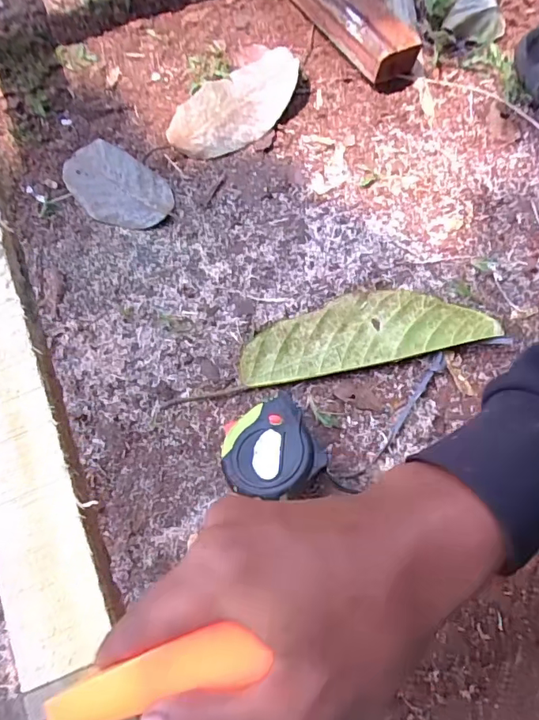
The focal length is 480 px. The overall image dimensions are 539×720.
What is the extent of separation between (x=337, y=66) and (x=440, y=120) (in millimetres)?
143

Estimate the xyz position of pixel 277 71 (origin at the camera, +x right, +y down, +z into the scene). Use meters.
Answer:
(0.009, -0.331, 0.555)

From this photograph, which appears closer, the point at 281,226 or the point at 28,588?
the point at 28,588

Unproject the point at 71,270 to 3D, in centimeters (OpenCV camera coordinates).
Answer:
(-20.4, -9.2, 49.8)

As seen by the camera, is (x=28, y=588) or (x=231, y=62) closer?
(x=28, y=588)

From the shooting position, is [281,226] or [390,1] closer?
[281,226]

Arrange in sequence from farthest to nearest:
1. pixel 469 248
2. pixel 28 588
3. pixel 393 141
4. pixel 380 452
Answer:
pixel 393 141, pixel 469 248, pixel 380 452, pixel 28 588

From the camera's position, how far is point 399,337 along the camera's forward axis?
453mm

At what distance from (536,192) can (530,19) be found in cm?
32.7

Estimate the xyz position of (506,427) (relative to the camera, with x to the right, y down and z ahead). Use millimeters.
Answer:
(101, 29, 205)

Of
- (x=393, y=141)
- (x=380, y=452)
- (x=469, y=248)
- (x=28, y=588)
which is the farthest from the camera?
(x=393, y=141)

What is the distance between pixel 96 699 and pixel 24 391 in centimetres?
20.6

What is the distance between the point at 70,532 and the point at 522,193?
1.753 feet

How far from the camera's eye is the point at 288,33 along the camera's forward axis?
0.62m

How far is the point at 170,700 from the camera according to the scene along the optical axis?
6.61 inches

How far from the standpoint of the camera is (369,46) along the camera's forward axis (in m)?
0.55

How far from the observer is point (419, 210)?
51.9 cm

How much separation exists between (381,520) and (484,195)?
452 mm

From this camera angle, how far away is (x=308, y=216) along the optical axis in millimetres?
518

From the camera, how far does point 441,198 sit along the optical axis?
1.716 ft

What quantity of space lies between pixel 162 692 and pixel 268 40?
2.212 feet

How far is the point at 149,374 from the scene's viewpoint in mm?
459

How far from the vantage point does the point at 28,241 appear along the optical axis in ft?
1.67
